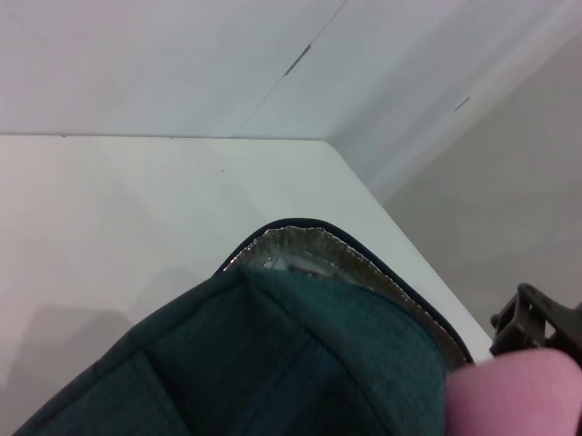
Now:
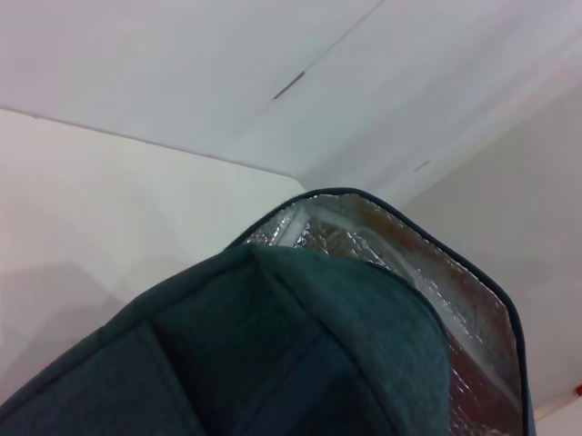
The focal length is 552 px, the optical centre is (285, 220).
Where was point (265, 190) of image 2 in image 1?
[293, 157]
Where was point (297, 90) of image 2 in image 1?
[307, 62]
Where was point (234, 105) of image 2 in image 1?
[245, 88]
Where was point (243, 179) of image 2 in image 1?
[269, 150]
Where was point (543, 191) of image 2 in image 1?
out of view
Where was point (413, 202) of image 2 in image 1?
[459, 139]
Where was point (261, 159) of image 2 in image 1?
[285, 128]
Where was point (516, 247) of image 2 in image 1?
[572, 175]
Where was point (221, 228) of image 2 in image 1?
[247, 205]
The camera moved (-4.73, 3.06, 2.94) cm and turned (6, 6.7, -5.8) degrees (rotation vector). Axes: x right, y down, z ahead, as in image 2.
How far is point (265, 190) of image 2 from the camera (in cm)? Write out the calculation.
Same point in image 1: (293, 157)
Lens distortion: small
Corrected for the turn = (293, 157) rotated by (-6, -6.7, 5.8) degrees = (232, 213)
Shift in x = 232 - 265 = -33 px
Pixels from centre = 232 - 285 = -53 px
Depth = (focal length * move right - pixels from centre * move ahead) / shift = (552 * (-4.73) - (-53) * 2.94) / (-33) = (-2610.96 - (-155.82)) / (-33) = -2455.14 / (-33) = 74.4 cm
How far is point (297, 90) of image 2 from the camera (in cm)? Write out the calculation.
Same point in image 1: (307, 62)
Lens distortion: small
Corrected for the turn = (307, 62) rotated by (-6, -6.7, 5.8) degrees = (255, 123)
Shift in x = 255 - 297 = -42 px
Pixels from centre = 255 - 285 = -30 px
Depth = (focal length * move right - pixels from centre * move ahead) / shift = (552 * (-4.73) - (-30) * 2.94) / (-42) = (-2610.96 - (-88.2)) / (-42) = -2522.76 / (-42) = 60.1 cm
